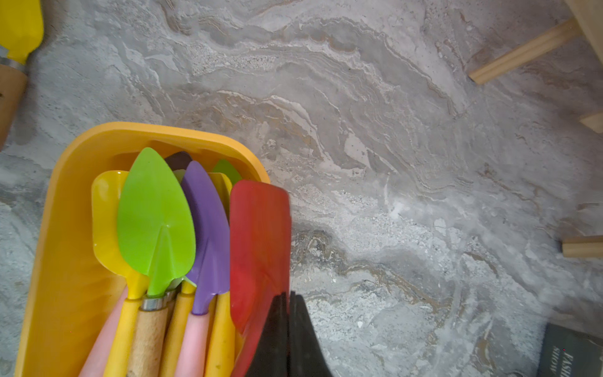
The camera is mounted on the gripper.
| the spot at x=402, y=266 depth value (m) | 0.214 |
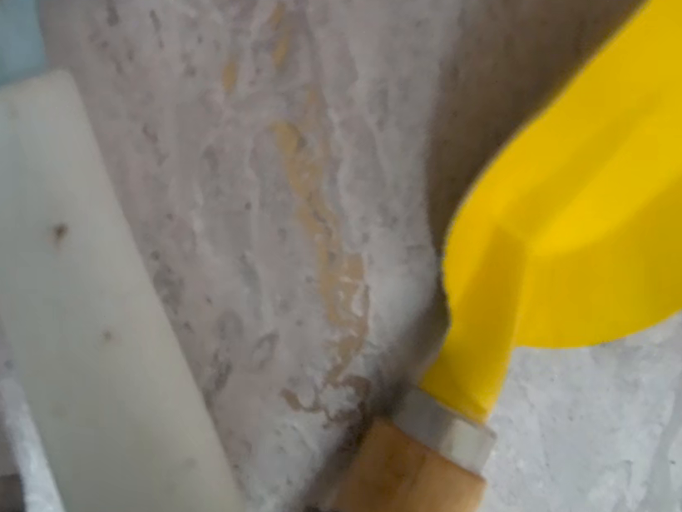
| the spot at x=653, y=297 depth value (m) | 0.138 |
